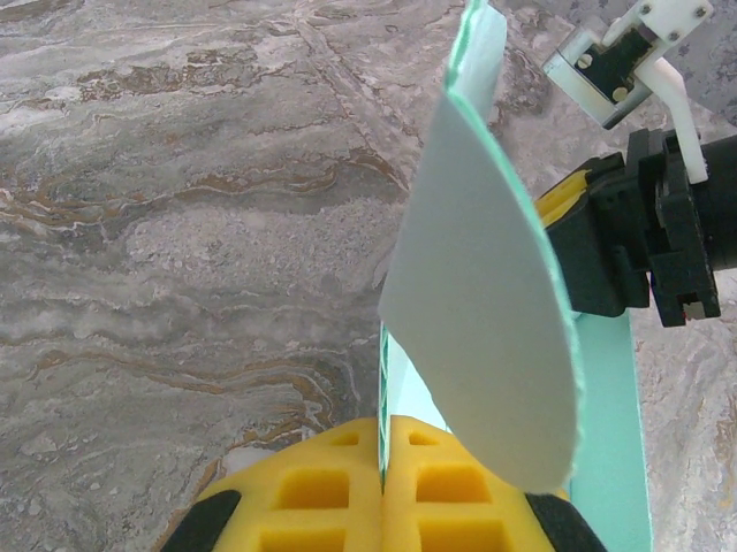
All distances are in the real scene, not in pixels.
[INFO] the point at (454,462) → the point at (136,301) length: 18.2 centimetres.
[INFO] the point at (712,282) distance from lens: 17.9 centimetres.
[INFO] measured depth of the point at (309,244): 25.0 centimetres.
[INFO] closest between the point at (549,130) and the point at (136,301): The point at (136,301).
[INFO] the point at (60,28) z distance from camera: 28.5 centimetres.
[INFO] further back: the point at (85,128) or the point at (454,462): The point at (85,128).
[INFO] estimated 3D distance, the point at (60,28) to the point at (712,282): 38.7 centimetres.
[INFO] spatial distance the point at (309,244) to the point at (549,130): 25.3 centimetres.
